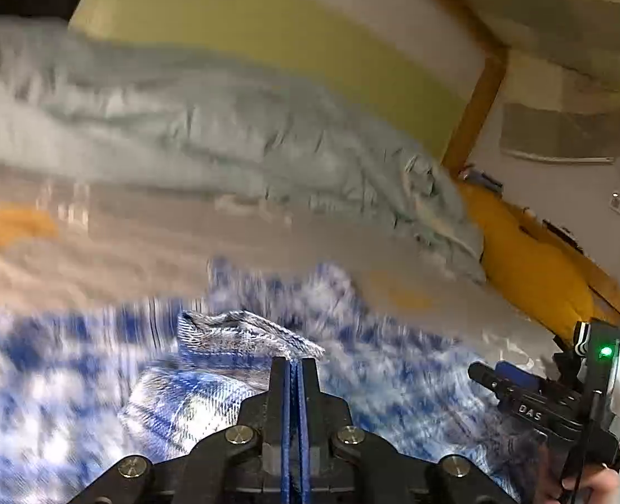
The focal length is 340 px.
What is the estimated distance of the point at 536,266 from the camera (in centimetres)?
88.2

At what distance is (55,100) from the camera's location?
388mm

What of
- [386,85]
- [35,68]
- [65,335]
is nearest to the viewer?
[65,335]

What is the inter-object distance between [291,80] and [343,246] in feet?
1.646

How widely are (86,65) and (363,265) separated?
69.4cm

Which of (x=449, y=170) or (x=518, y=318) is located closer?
(x=518, y=318)

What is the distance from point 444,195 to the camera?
962 millimetres

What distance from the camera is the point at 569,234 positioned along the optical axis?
3.233ft

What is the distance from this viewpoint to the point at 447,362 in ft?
1.406

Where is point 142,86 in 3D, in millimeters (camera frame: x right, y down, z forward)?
(-299, -310, 520)

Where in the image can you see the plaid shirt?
(234, 336)

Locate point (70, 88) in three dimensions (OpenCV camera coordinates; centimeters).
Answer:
(-37.9, -27.8, 40.8)

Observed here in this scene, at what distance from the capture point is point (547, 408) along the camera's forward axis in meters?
0.208

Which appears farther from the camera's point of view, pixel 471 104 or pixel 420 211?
pixel 471 104

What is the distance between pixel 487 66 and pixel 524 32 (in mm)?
369

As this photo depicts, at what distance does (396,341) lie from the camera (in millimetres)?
428

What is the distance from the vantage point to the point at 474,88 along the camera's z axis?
1.302 m

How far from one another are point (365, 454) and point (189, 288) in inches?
12.64
